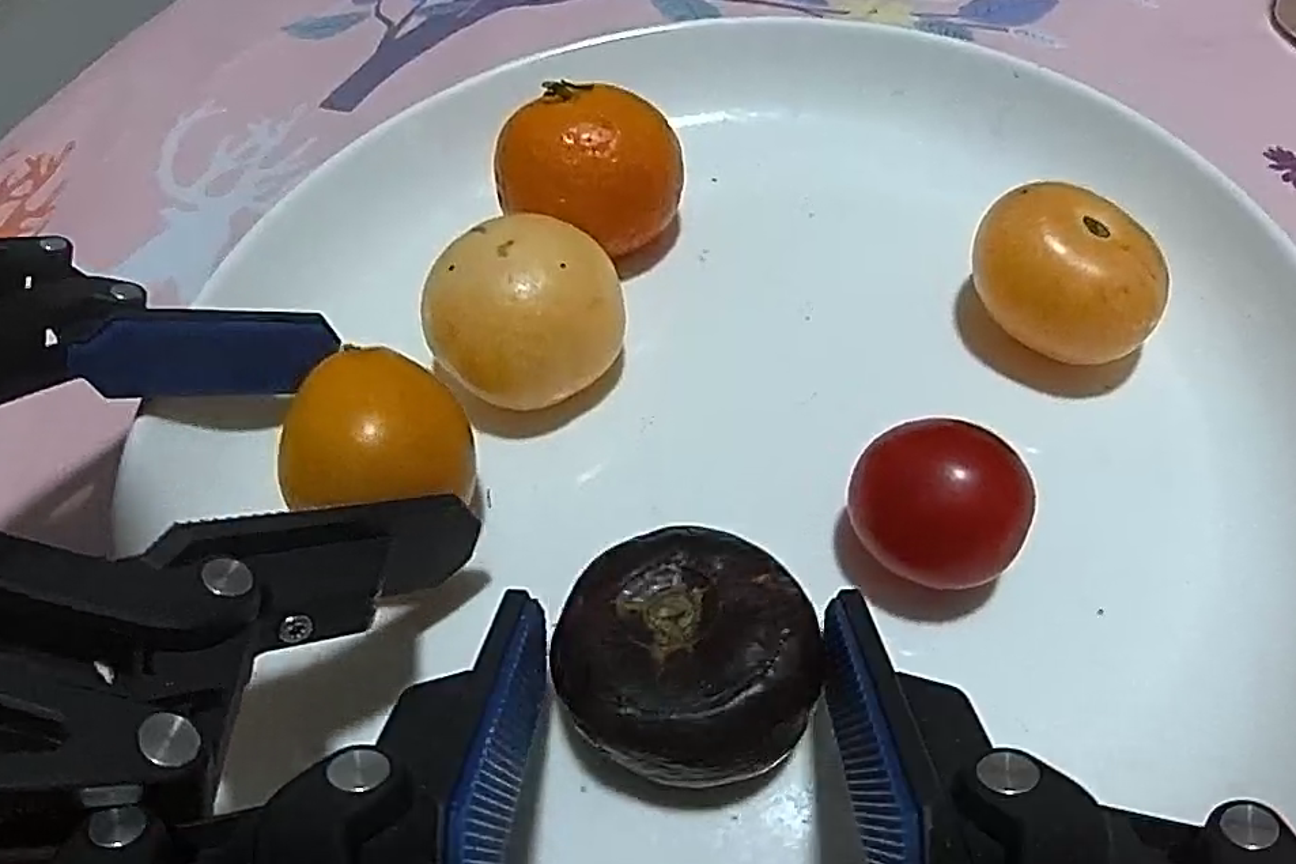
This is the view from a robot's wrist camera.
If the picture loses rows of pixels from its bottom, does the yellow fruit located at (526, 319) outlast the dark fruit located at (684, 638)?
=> yes
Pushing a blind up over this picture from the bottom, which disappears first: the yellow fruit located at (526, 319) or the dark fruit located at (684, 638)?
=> the dark fruit
